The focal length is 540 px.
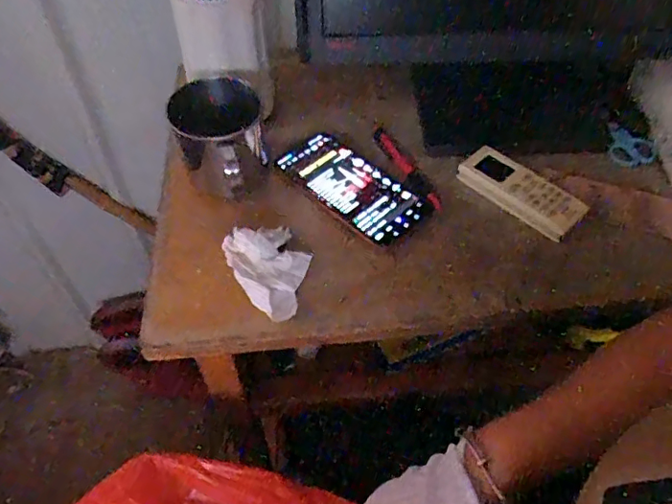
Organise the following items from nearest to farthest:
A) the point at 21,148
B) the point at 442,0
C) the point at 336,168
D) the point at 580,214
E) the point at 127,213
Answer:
the point at 442,0 < the point at 580,214 < the point at 336,168 < the point at 21,148 < the point at 127,213

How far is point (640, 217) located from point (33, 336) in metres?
1.119

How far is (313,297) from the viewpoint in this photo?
0.467 meters

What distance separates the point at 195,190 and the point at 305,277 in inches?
5.73

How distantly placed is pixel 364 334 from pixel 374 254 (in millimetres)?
79

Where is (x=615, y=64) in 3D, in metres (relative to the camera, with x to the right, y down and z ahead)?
(0.264, -0.177, 0.501)

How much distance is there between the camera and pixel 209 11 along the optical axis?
475mm

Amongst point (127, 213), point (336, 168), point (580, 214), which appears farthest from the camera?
point (127, 213)

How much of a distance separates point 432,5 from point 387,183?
16.3 cm

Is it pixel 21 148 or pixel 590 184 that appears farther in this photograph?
pixel 21 148

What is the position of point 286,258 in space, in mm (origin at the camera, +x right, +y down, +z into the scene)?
(-44, 5, 473)

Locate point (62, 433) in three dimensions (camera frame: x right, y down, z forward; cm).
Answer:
(-59.9, 39.8, 119.9)

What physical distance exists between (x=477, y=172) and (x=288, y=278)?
8.55 inches

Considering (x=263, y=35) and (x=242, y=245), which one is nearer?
(x=242, y=245)

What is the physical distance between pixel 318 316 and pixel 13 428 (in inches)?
39.25

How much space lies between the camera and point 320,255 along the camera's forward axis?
49.4 cm

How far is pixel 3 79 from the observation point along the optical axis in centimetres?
72.9

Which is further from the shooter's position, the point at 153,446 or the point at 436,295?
the point at 153,446

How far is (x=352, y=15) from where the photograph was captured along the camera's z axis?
51.6 cm

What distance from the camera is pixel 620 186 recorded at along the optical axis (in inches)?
21.03

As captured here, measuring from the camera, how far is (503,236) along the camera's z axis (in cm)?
49.7

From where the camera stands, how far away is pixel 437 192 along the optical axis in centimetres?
52.8

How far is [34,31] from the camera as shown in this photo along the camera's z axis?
693 mm
